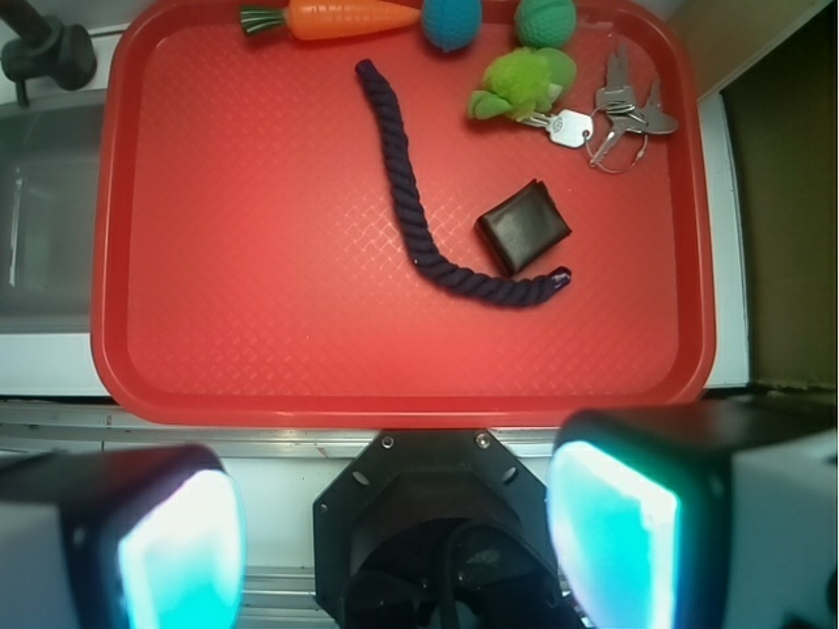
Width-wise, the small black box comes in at 5 cm.
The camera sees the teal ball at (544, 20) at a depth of 27 cm.
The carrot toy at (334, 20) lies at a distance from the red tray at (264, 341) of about 22 cm.
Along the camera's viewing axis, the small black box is 27 cm out.
